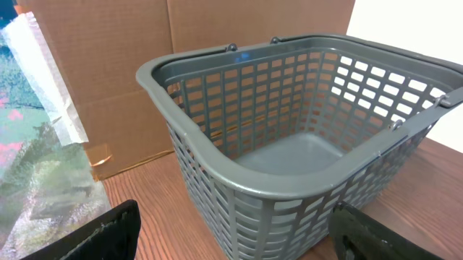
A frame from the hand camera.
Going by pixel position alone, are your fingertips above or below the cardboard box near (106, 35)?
The fingertips appear below the cardboard box near (106, 35) in the picture.
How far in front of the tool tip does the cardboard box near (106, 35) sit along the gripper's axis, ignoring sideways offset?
34.4 cm more.
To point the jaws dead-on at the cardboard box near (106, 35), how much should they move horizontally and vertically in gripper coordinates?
It's 21.0 cm to the left and 4.4 cm up.
